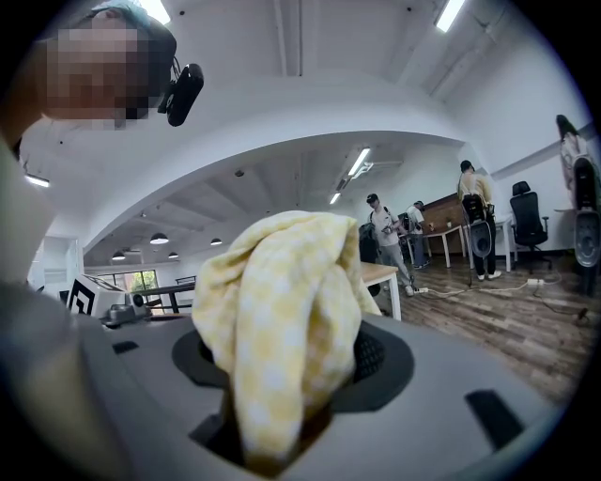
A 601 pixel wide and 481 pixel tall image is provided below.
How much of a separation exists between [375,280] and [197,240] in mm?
7479

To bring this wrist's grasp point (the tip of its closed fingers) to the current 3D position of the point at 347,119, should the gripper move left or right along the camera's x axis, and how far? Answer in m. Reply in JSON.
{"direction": "right", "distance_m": 0.543}

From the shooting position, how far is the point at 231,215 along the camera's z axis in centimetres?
584.8

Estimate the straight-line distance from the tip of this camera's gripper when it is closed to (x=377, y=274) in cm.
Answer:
111.2

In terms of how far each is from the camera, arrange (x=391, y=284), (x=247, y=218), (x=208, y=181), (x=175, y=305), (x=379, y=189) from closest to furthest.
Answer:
(x=391, y=284) < (x=175, y=305) < (x=208, y=181) < (x=379, y=189) < (x=247, y=218)

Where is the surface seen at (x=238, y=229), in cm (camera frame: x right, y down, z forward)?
(-254.1, -44.8, 613.7)

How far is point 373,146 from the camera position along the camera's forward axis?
8.713 feet

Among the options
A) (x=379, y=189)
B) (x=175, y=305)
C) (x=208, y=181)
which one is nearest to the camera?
(x=175, y=305)

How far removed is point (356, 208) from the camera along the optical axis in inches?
233.04

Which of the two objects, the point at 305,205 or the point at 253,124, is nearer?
the point at 253,124

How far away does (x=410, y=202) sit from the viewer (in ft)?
9.935

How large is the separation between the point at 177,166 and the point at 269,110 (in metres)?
1.160

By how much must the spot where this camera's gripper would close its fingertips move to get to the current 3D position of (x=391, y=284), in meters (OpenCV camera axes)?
(0.778, 0.306, 0.882)

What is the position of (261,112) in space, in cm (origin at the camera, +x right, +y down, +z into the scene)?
(-35.8, -135.3, 118.4)

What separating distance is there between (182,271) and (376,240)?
8455 mm

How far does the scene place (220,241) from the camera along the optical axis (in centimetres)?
563.4

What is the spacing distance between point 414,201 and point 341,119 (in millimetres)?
3092

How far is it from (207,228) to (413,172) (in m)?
7.974

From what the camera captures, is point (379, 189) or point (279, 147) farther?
point (379, 189)

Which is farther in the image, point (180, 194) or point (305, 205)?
point (305, 205)

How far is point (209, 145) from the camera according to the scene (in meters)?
1.174

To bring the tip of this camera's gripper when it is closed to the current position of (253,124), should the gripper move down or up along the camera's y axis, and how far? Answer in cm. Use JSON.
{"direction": "up", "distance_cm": 122.2}

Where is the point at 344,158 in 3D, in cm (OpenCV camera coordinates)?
(131.8, -220.0, 341.4)

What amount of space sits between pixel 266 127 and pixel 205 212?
4.786 meters

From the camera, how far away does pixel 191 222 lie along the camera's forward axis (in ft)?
16.879

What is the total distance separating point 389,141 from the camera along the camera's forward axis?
51.45 inches

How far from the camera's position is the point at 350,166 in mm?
3100
